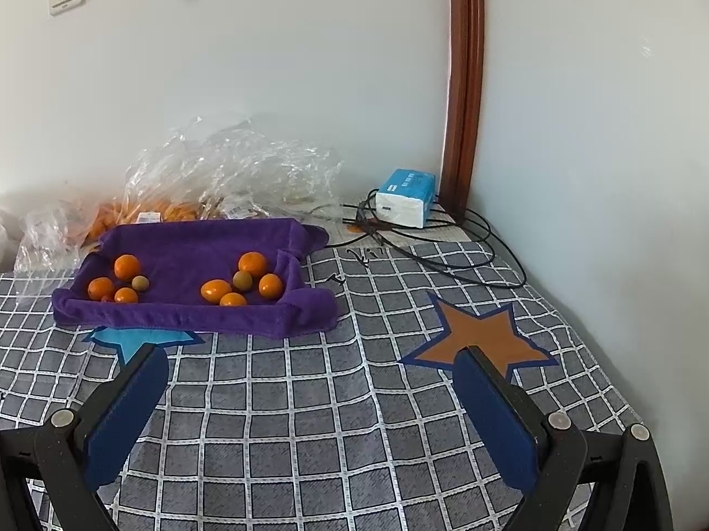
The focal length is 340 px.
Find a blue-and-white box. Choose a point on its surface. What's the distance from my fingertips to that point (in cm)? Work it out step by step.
Where the fingertips would meet: at (313, 343), depth ≈ 12.9 cm
Blue-and-white box: at (403, 202), depth ≈ 56.8 cm
Ahead = object depth − fingertip depth = 56.8 − 12.9 = 43.9 cm
Right of the fingertips ≈ 16.0 cm
Down from the fingertips ≈ -12.0 cm
Total distance = √(ahead² + right² + down²) = √(43.9² + 16.0² + (-12.0)²) = 48.2 cm
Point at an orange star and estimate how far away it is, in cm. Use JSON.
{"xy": [491, 331], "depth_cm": 37.1}
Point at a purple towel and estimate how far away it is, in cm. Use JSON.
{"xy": [187, 254], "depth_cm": 52.2}
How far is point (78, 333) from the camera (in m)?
0.378
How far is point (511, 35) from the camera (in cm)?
43.0
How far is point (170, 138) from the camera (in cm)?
61.1
